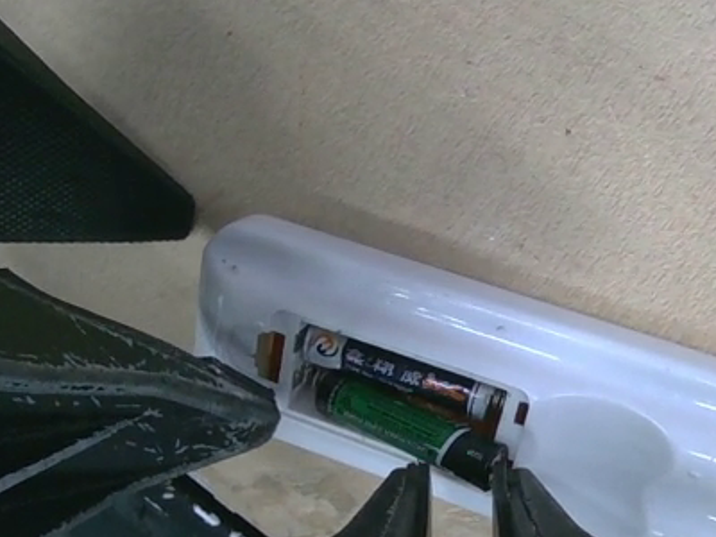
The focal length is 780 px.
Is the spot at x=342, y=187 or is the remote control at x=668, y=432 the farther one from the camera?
The spot at x=342, y=187, I'd say.
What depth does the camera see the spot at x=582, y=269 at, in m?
0.157 m, roughly.
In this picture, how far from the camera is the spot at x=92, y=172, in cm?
The depth is 16.8 cm.
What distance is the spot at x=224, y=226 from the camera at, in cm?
17.4 cm, roughly.
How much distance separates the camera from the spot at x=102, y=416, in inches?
Somewhere near 4.9 in.
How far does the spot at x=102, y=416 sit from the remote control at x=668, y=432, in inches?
Straight line: 3.9 in.
